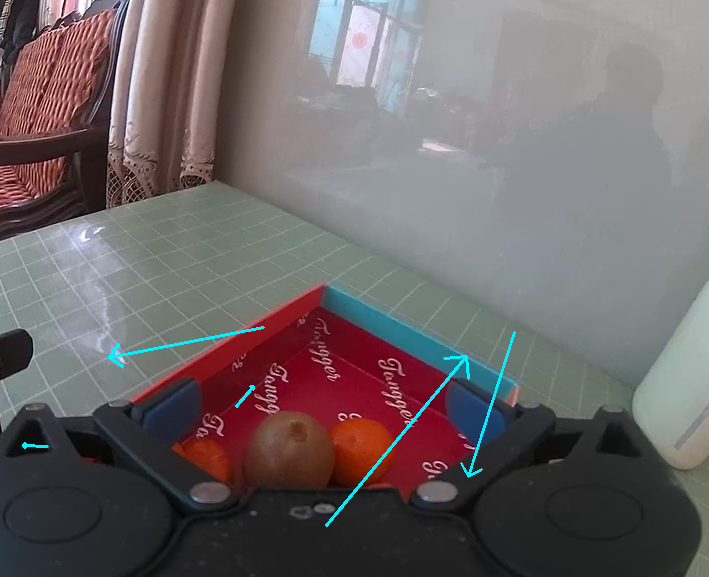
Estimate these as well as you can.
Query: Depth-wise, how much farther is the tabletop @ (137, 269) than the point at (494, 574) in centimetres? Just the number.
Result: 30.3
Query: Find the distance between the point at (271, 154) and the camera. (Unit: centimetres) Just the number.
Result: 58.4
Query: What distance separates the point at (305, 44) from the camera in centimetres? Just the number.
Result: 48.9
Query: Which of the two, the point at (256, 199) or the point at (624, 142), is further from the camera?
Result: point at (256, 199)
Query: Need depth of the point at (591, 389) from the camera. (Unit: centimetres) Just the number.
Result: 35.1
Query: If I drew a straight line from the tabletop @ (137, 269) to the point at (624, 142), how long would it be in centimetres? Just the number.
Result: 53.3
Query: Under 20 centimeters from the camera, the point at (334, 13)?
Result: no
